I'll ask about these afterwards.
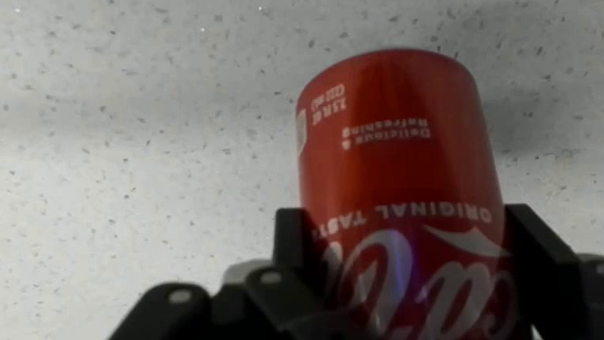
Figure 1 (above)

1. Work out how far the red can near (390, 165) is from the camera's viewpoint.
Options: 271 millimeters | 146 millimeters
146 millimeters
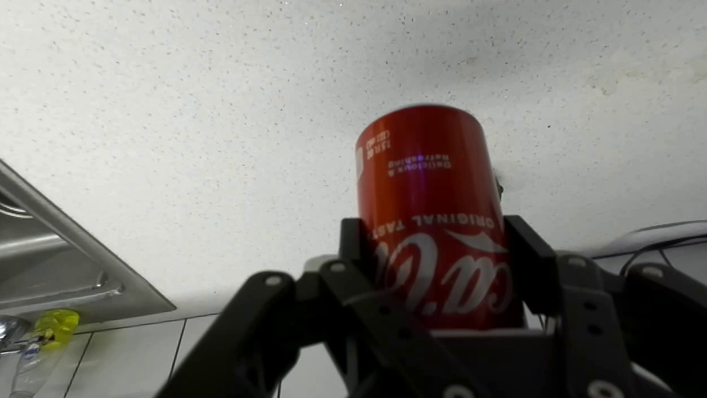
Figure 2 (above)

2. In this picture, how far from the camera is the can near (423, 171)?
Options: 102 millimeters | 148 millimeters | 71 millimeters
148 millimeters
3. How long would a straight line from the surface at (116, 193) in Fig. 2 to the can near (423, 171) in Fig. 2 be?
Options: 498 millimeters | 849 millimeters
498 millimeters
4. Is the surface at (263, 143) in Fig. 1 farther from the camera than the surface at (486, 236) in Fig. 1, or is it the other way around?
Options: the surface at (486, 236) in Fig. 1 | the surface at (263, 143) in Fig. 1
the surface at (263, 143) in Fig. 1
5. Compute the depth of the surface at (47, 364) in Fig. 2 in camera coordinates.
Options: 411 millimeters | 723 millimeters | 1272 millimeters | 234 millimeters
723 millimeters
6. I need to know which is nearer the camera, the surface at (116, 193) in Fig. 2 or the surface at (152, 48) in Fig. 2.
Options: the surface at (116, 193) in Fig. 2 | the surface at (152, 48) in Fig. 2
the surface at (152, 48) in Fig. 2
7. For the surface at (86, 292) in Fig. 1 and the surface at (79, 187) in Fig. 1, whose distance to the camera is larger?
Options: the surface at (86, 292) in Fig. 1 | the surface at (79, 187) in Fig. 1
the surface at (86, 292) in Fig. 1
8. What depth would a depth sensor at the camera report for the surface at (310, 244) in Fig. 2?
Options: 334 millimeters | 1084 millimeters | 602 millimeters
602 millimeters
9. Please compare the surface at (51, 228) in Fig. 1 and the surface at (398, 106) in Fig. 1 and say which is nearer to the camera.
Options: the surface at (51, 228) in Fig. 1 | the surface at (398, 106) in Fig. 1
the surface at (398, 106) in Fig. 1
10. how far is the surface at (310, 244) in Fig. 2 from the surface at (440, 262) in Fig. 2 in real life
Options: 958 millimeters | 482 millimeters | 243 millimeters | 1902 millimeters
482 millimeters
